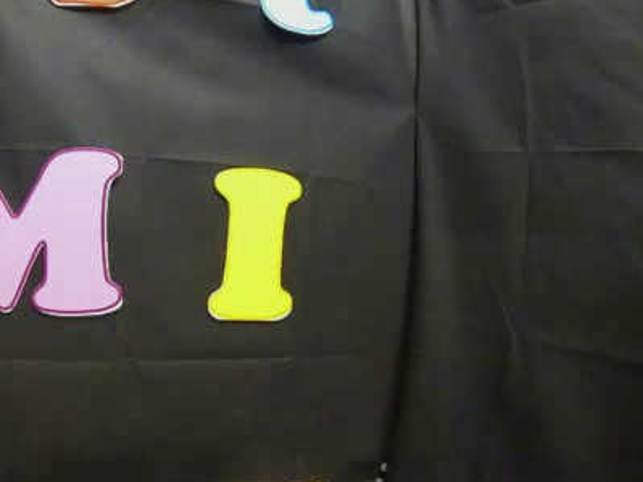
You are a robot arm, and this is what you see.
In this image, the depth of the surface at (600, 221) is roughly 84 cm.
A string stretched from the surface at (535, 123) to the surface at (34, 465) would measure 119 cm.
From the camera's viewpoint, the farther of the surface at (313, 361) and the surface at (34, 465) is the surface at (313, 361).
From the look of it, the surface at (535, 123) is 96 cm from the camera.
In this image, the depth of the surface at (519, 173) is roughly 98 cm.
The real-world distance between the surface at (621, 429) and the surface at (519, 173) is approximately 57 cm.
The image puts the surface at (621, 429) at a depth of 72 cm.
